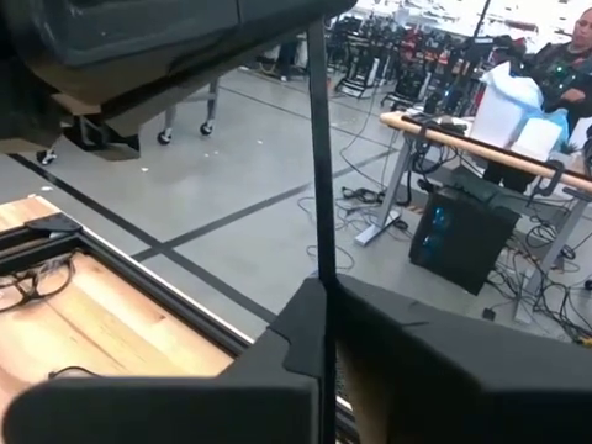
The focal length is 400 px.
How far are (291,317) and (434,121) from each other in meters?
2.464

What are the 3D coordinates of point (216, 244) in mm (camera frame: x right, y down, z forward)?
(-454, 131, 2269)

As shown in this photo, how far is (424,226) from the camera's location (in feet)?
8.114

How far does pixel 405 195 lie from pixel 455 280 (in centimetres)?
94.8

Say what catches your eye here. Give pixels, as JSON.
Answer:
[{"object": "thin zip tie", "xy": [318, 185]}]

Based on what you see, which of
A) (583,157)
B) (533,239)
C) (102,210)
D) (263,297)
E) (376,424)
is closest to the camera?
(376,424)

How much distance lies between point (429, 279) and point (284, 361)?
2.552 metres

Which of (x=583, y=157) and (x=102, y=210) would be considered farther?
(x=583, y=157)

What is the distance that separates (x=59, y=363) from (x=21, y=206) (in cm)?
37.0

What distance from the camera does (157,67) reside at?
0.087 metres

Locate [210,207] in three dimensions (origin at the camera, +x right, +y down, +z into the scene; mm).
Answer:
(-568, -93, 2635)

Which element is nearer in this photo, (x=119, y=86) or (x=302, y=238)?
(x=119, y=86)

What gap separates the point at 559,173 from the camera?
2115mm

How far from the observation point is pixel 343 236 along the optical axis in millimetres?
2694

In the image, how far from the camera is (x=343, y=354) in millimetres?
90

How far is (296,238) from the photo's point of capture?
252.8cm

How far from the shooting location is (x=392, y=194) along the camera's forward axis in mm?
2741

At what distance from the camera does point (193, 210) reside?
255.0 centimetres
